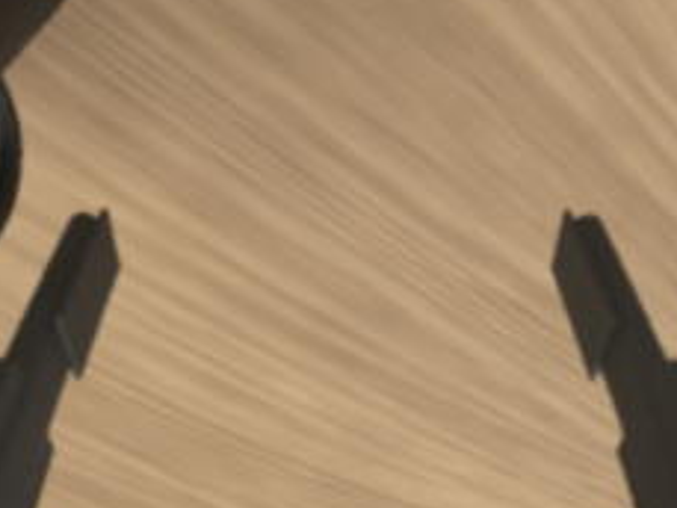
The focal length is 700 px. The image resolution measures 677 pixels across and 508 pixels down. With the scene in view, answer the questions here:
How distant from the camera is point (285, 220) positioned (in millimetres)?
258

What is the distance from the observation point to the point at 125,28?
208mm

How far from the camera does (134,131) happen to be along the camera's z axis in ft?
0.760

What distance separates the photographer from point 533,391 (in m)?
0.332

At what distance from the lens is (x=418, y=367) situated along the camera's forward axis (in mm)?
314

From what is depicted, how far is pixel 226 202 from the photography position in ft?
0.827

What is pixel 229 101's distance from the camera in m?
0.227
